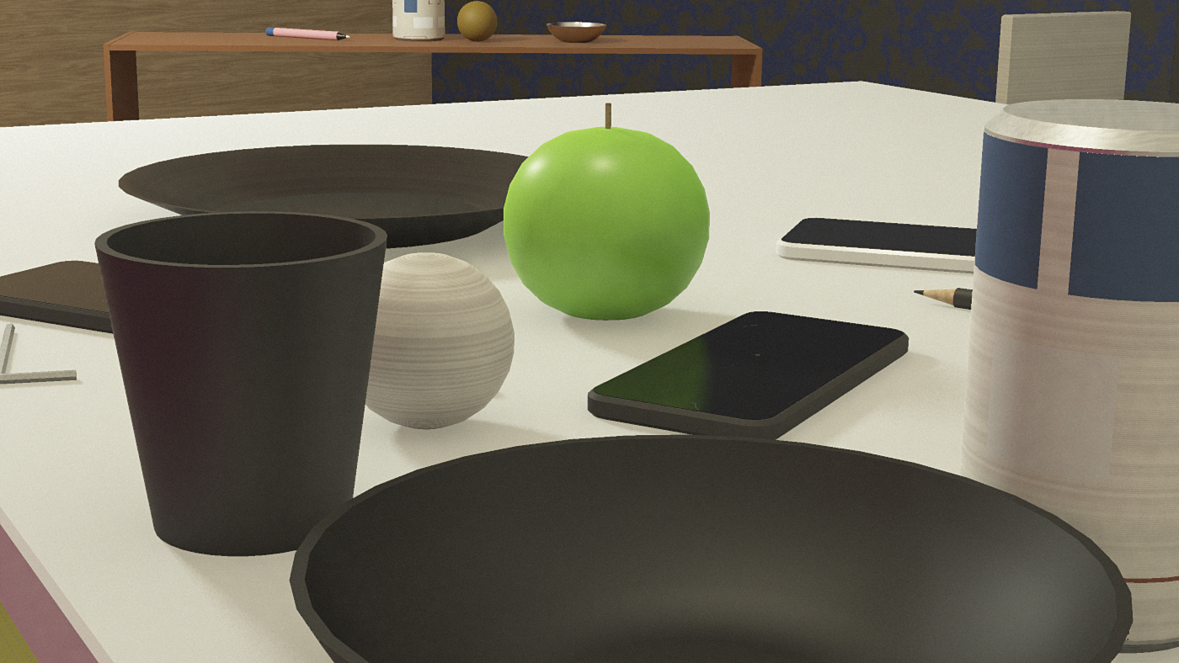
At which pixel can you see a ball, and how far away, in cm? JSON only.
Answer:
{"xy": [437, 342], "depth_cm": 54.0}

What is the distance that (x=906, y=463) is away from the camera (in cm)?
42.5

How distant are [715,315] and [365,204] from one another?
28.4 centimetres

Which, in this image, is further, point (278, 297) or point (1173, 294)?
point (278, 297)

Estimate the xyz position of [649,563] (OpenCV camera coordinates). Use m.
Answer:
(0.015, 0.056, 0.427)

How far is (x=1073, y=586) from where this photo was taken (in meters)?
0.369

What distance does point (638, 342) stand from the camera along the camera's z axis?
68.4 centimetres

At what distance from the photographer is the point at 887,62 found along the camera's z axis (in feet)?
14.062

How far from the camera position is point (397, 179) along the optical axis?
3.250 ft

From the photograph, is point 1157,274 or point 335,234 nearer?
point 1157,274

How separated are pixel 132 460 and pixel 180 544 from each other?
3.12 inches

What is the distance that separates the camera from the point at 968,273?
0.813 meters

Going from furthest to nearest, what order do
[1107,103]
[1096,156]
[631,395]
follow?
[631,395] > [1107,103] > [1096,156]

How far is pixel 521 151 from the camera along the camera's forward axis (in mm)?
1165

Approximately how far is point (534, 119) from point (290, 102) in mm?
3696

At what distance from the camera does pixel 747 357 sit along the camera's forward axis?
63.2 centimetres

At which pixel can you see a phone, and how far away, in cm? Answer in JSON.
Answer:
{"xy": [749, 376], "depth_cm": 60.7}

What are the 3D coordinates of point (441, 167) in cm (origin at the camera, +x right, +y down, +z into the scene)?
(-8.3, -9.3, 99.6)

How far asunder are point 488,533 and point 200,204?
21.14 inches
